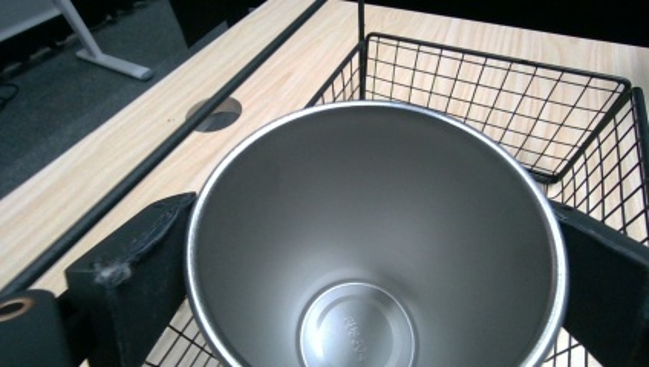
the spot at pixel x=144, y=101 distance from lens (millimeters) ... 314
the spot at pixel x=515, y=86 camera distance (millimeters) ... 293
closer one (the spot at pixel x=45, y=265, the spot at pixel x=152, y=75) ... spot at pixel x=45, y=265
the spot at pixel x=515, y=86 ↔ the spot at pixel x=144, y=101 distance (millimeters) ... 341
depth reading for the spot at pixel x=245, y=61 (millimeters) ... 346
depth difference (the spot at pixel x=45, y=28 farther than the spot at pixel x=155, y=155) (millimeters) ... 1676
